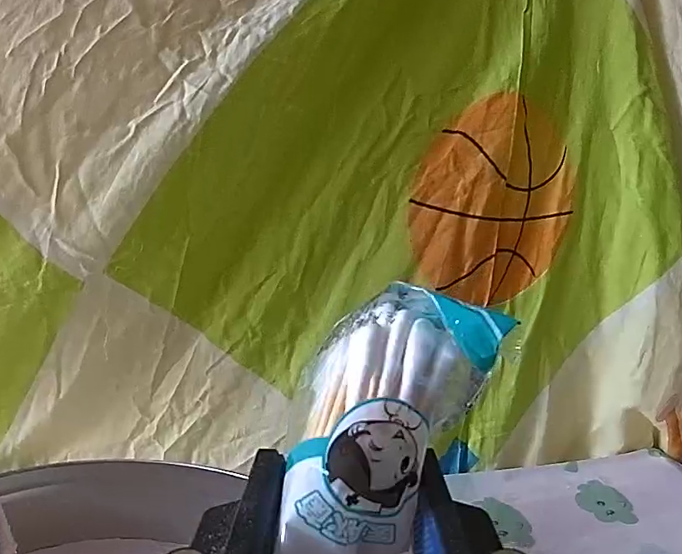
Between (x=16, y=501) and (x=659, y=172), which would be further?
(x=659, y=172)

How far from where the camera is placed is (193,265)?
35.9 cm

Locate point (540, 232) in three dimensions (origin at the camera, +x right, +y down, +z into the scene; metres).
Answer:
(0.154, -0.037, 0.376)

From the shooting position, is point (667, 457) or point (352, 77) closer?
point (352, 77)

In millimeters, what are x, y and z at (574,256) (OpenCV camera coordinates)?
(186, -20, 380)

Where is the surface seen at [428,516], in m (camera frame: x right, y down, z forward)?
(0.017, 0.046, 0.089)

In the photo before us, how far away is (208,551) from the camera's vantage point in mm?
79

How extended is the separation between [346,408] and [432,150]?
297mm

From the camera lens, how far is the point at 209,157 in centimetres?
33.7

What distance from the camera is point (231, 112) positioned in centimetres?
33.1

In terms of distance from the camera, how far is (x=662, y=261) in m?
0.351

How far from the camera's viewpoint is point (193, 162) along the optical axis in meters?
0.334

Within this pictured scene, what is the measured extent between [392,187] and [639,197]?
0.200 metres

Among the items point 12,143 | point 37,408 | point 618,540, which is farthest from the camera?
point 37,408

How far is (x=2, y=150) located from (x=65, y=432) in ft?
0.758

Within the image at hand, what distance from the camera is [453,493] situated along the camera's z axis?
14.19 inches

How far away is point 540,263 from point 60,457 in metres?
0.428

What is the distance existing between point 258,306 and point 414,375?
279mm

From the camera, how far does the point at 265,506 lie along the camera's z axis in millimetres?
92

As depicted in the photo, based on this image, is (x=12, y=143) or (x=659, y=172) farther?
(x=659, y=172)

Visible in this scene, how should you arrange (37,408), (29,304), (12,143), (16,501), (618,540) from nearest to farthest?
(16,501), (618,540), (12,143), (29,304), (37,408)

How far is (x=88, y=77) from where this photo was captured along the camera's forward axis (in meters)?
0.310

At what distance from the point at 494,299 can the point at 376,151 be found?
143 millimetres
